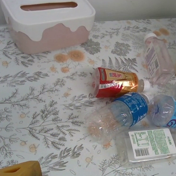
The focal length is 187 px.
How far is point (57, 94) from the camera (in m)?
0.400
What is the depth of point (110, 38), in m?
0.557
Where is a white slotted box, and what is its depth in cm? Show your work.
Pixel: (46, 14)
Opposite edges: (6, 22), (95, 15)
Apparent span = sqrt((95 - 6)^2 + (22 - 15)^2) = 89 px
Real span: about 19.6 cm
Distance = focal length * real span / apparent span = 187 * 19.6 / 89 = 41.2 cm
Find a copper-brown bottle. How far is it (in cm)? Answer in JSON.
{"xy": [117, 82], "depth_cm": 39.4}
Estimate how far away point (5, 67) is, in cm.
39.9
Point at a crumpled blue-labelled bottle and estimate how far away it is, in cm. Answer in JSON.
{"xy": [119, 114], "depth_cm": 35.1}
